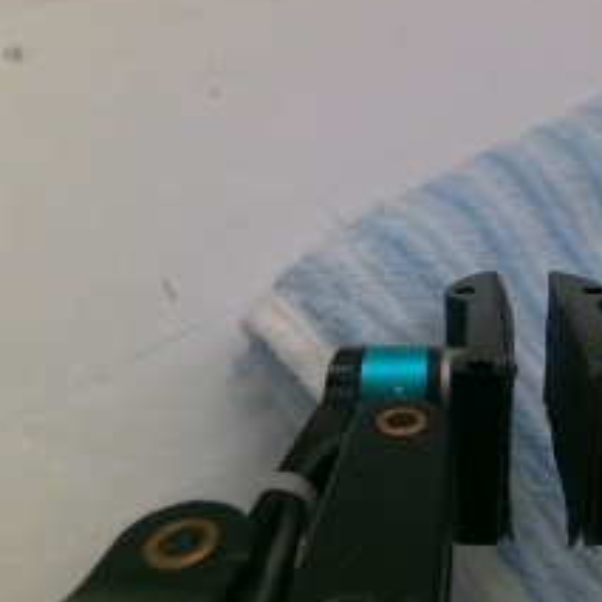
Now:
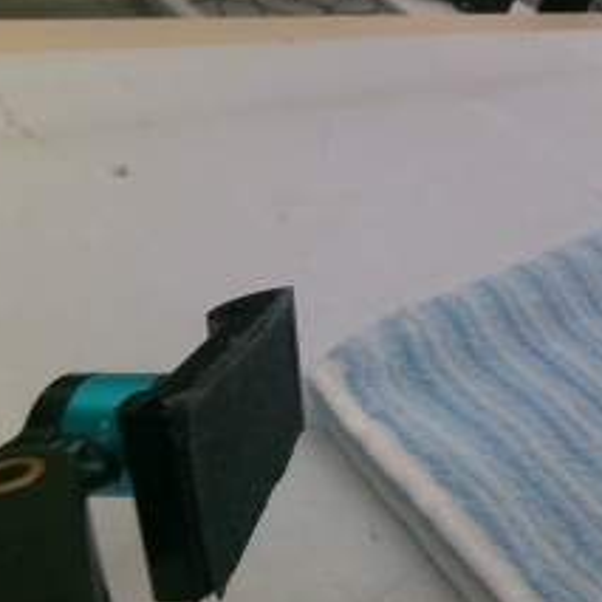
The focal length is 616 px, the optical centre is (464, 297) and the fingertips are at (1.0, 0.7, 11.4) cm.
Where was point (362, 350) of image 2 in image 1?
[323, 266]
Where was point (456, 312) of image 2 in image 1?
[458, 194]
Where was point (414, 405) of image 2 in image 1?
[391, 312]
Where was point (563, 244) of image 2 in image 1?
[597, 96]
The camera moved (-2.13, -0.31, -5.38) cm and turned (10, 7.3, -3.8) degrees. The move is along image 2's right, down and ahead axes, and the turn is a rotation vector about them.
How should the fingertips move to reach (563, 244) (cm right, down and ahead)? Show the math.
Same point in image 1: (597, 96)
Lens distortion: small
Corrected for the turn = (597, 96) rotated by (-10, -7.3, 3.8) degrees = (522, 218)
Disparity in x = 522 − 563 = -41 px
Pixels from centre = 522 − 464 = 58 px
Depth = (focal length × move right − pixels from centre × move ahead) ÷ disparity = (616 × (-2.13) − 58 × (-5.38)) ÷ (-41) = (-1312.08 − (-312.04)) ÷ (-41) = -1000.04 ÷ (-41) = 24.4 cm
Right of the camera = (x − centre x) × depth ÷ focal length = (563 − 464) × 24.4 ÷ 616 = 3.9 cm
Down from the camera = (y − centre y) × depth ÷ focal length = (244 − 297) × 24.4 ÷ 616 = -2.1 cm
Offset = (right, down, depth) − fingertips = (3.9, -2.1, 24.4) − (1.0, 0.7, 11.4) = (2.9, -2.8, 13.0) cm
Between the fingers? no
